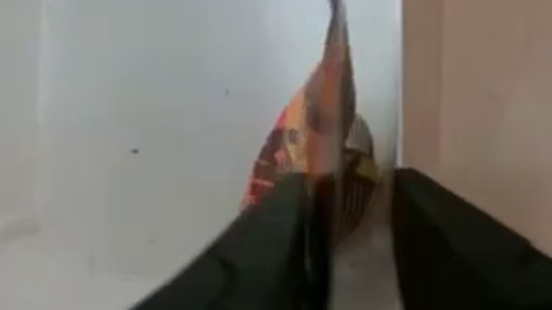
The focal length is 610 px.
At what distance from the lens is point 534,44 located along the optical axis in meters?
0.200

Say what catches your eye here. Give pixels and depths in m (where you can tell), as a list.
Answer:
- white tray (64, 8): 0.222 m
- orange food packet (318, 128)

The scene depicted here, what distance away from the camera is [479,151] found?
203 millimetres

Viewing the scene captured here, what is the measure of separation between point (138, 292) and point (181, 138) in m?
0.055

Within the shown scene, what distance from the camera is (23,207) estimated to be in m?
0.220

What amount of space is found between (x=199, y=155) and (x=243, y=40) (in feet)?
0.141

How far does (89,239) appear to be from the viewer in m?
0.220

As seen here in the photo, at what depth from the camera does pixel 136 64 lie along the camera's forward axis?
22.0cm

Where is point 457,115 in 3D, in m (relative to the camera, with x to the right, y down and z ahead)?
(0.061, -0.014, 0.204)

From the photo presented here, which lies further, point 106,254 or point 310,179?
point 106,254

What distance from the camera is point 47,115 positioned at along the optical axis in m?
0.224

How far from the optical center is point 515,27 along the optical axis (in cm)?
20.1

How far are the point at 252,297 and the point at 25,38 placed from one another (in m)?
0.182

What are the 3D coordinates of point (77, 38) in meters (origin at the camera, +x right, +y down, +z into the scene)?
(-0.073, -0.043, 0.222)

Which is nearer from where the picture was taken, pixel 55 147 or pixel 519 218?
pixel 519 218

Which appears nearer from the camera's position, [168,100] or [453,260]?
[453,260]

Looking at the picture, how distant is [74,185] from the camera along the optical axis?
0.222 meters

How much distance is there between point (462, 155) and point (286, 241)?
0.458ft
